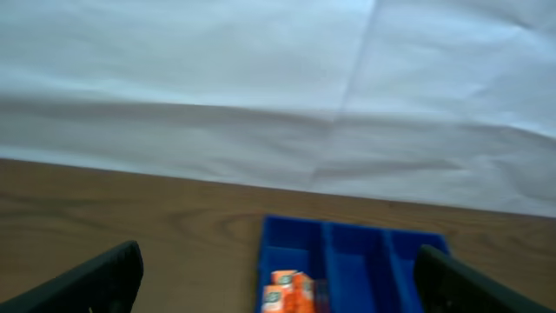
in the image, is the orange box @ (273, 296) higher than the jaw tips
No
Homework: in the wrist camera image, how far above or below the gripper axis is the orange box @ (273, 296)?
Down: 28.0cm
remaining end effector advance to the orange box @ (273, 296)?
19.7cm
